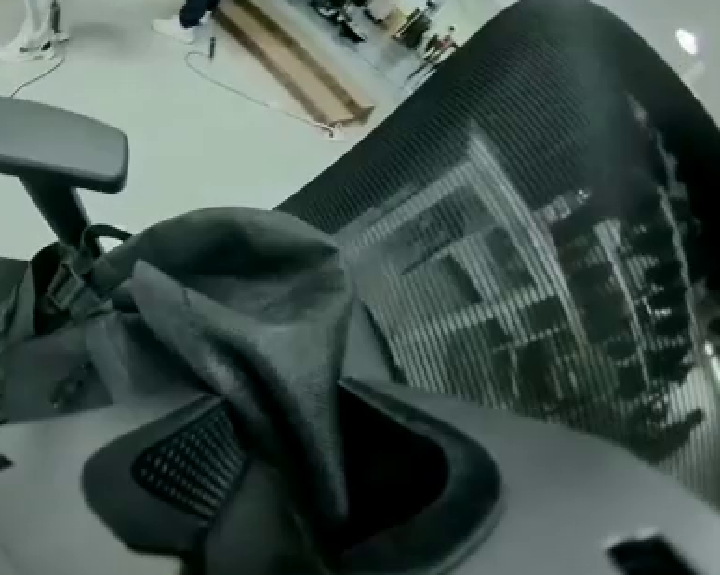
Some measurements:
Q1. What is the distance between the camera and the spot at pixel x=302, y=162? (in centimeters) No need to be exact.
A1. 141 cm.

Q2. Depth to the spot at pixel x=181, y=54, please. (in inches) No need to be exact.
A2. 41 in.

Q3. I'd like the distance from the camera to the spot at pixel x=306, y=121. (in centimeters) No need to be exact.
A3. 156 cm.

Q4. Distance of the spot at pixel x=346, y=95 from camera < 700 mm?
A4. No.

